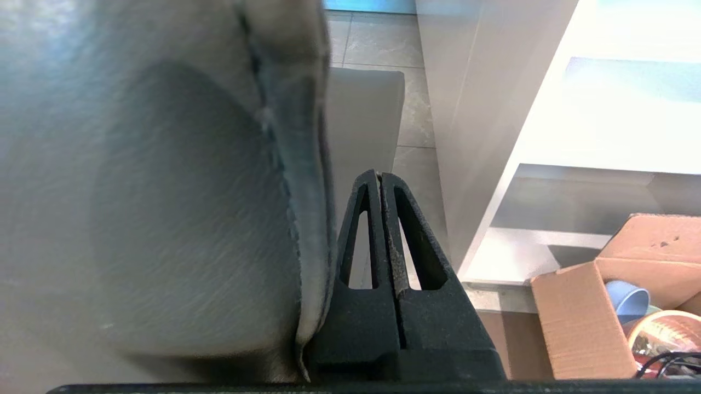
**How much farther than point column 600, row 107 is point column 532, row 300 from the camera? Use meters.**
0.278 m

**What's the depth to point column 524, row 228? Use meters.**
0.887 m

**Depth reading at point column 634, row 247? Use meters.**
0.658 m

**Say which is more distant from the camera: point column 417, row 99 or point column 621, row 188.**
point column 417, row 99

